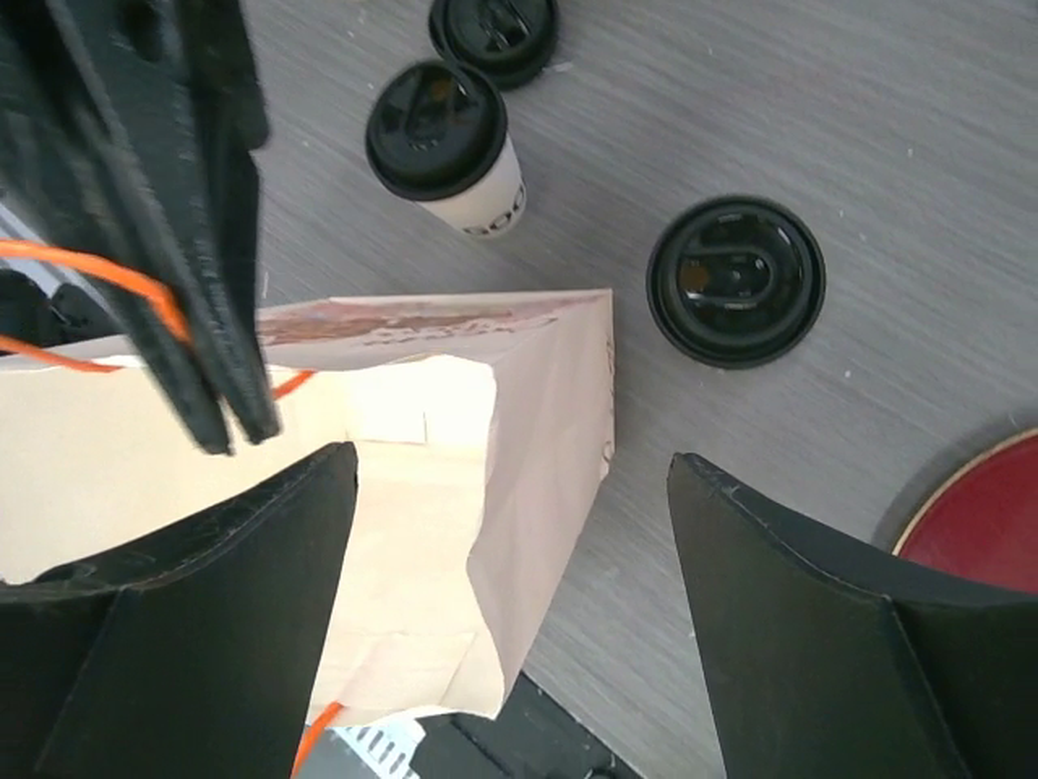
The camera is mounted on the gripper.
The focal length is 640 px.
range to the black lid seen at (737,268) (cm) ... 31.3
grip width for the black lid seen at (737,268) (cm) ... 8.7
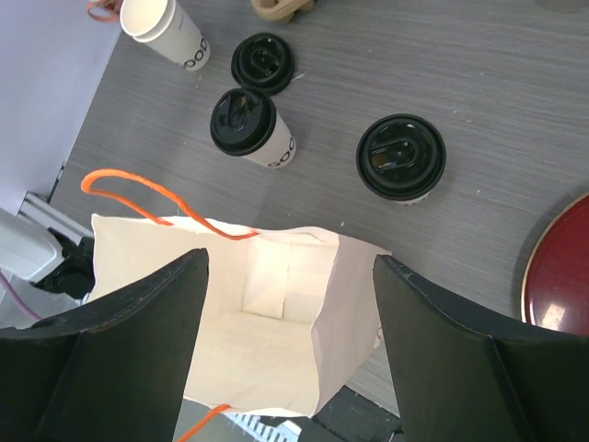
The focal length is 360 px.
range to the cup seen at (248,129) (cm) ... 42.8
grip width for the cup seen at (248,129) (cm) ... 7.9
